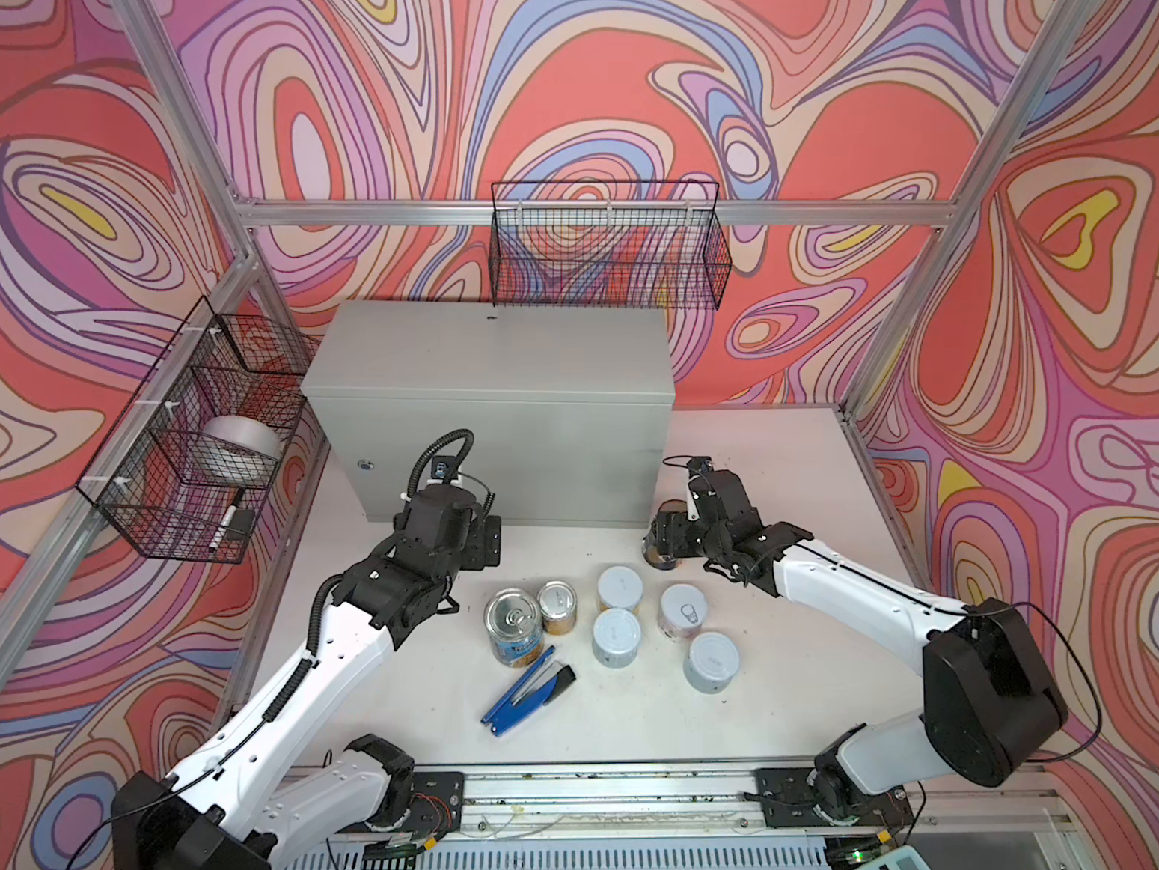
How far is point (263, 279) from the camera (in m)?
0.982
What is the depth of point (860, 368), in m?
1.232
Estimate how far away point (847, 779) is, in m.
0.646
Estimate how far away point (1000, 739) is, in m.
0.435
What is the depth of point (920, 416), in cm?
104.6
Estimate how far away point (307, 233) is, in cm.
96.1
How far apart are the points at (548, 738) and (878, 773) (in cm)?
43.2
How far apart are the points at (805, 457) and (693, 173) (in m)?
0.610
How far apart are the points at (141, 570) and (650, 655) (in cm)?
73.6
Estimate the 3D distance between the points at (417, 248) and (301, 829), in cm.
87.3
